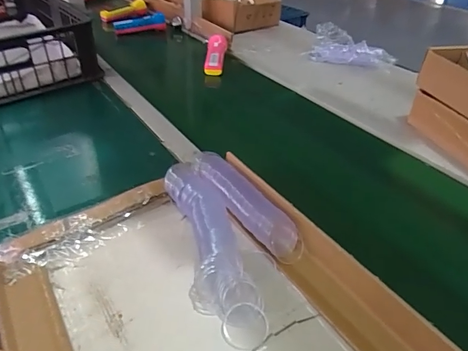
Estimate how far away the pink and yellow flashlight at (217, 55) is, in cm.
101.3
